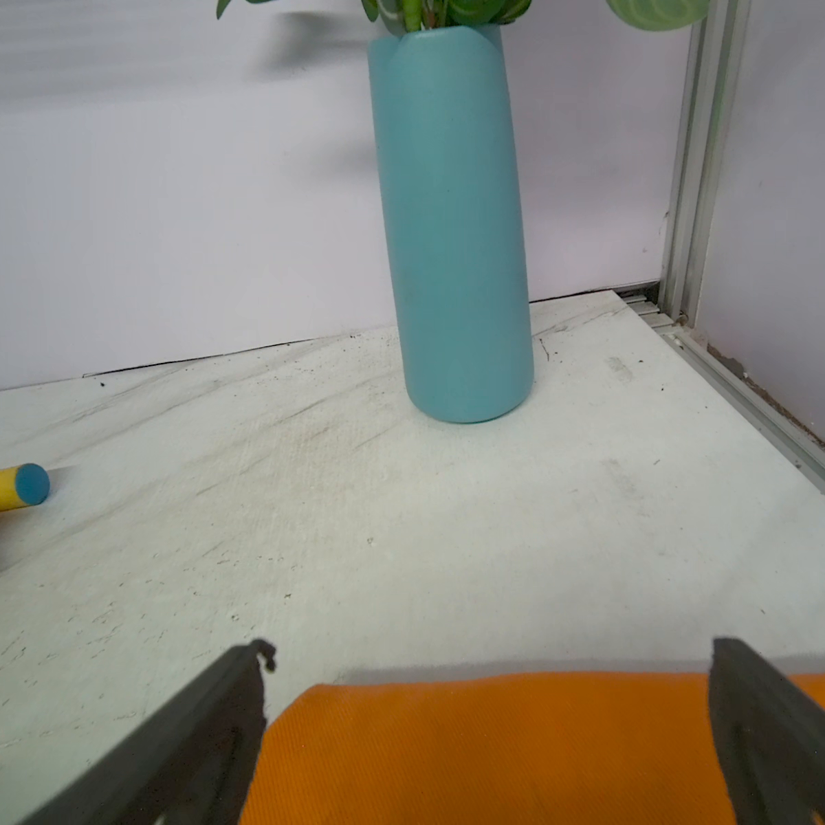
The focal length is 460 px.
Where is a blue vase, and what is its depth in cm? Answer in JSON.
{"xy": [449, 227], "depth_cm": 28.1}
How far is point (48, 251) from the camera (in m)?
0.395
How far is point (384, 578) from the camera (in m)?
0.246
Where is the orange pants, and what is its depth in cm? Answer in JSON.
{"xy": [507, 742], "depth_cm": 15.5}
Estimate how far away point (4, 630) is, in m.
0.238
